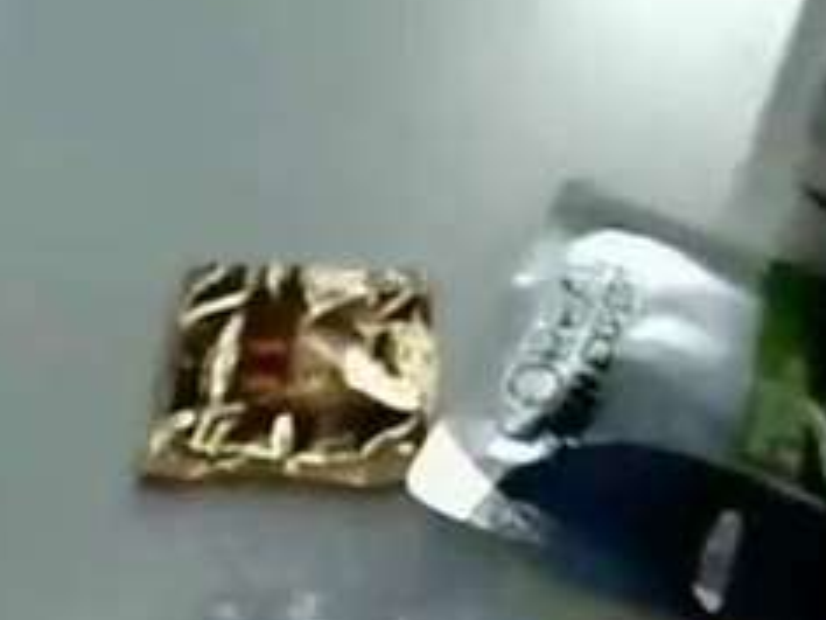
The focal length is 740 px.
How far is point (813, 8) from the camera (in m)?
0.155
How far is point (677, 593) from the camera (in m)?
0.133
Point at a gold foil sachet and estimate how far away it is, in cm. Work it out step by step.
Position in the image: (302, 366)
Opposite edges: (161, 371), (434, 377)
Apparent size = sqrt((434 - 161)^2 + (377 - 371)^2) = 273 px
True size ≈ 6.3 cm
Depth = focal length * true size / apparent size = 740 * 6.3 / 273 = 17.1 cm
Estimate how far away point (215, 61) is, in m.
0.253
